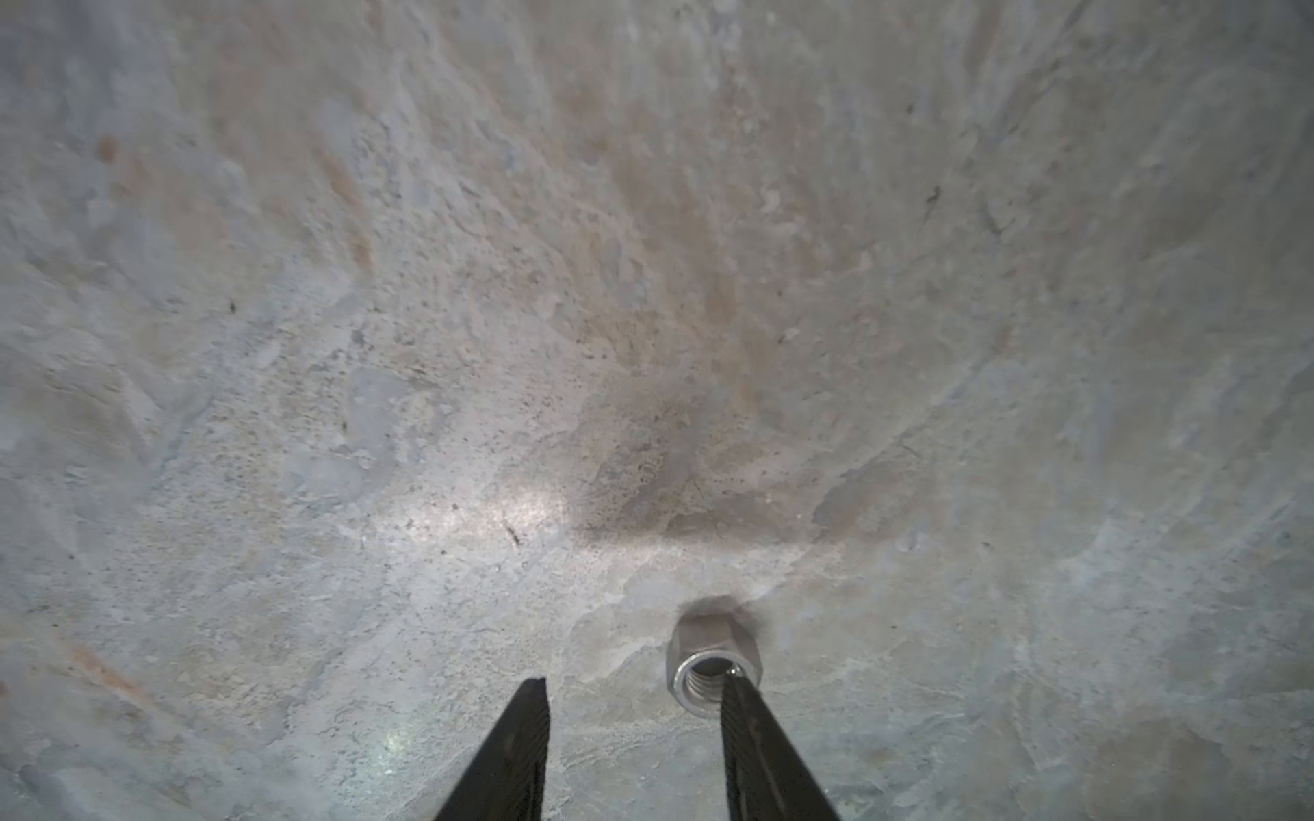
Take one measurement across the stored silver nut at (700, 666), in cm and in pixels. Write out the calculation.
Actual span: about 2.6 cm
Edge pixels: (671, 692), (745, 630)
Span in pixels = sqrt((745 - 671)^2 + (692 - 630)^2) = 97 px
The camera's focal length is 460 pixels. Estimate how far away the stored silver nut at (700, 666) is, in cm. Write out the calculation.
Depth = focal length * actual span / span in pixels = 460 * 2.6 / 97 = 12.3 cm
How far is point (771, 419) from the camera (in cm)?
11.4
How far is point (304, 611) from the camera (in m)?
0.14
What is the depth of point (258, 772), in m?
0.16
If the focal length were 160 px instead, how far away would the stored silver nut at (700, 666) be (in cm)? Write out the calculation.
Depth = focal length * actual span / span in pixels = 160 * 2.6 / 97 = 4.3 cm
